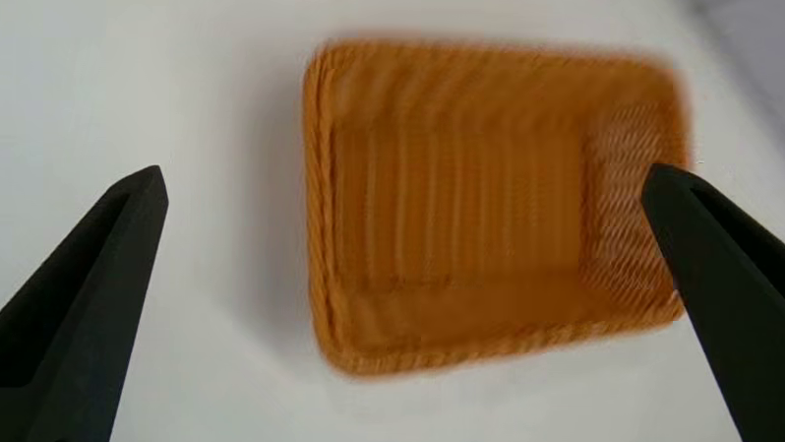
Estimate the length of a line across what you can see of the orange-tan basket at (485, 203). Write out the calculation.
Real size ≈ 20.1 cm
Opposite edges: (492, 44), (503, 356)
Apparent size = sqrt((503 - 492)^2 + (356 - 44)^2) = 312 px
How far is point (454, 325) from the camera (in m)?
0.428
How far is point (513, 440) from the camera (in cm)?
52.1
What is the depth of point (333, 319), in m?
0.368
